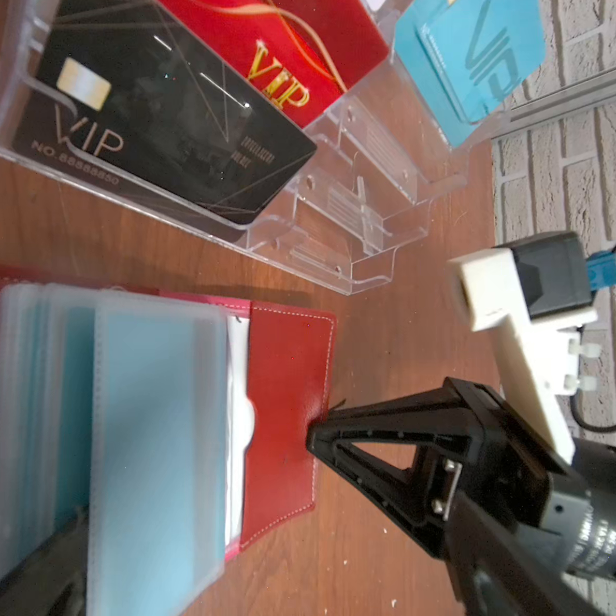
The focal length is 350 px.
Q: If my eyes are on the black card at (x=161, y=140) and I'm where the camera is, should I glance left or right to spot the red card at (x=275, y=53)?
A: right
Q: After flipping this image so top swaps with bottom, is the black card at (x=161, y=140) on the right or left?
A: left
